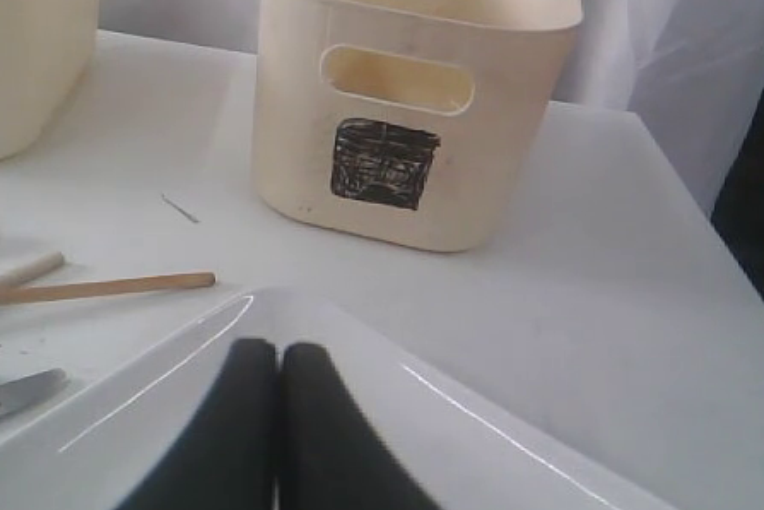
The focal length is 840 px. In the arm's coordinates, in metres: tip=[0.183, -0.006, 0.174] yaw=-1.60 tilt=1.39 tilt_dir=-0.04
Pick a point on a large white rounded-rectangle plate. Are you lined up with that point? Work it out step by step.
Large white rounded-rectangle plate: at (554, 498)
Going straight down, the gripper lands: below the picture
Offset right in the picture ~ 0.123 m
Offset up in the picture ~ 0.129 m
Picture right, in the arm's axes = (cos(yaw), sin(yaw)) = (cos(-1.60), sin(-1.60)) = (-0.029, -1.000)
Picture up, in the arm's axes = (-sin(yaw), cos(yaw)) = (1.000, -0.029)
Move = offset right * picture right + offset up * picture up = 0.123 * (-0.029, -1.000) + 0.129 * (1.000, -0.029) = (0.125, -0.127) m
Goal = tip + move = (0.183, -0.006) + (0.125, -0.127) = (0.308, -0.133) m
Length of the move = sqrt(0.125**2 + (-0.127)**2) = 0.178 m
Lined up (within 0.02 m)? 0.178 >= 0.02, so no
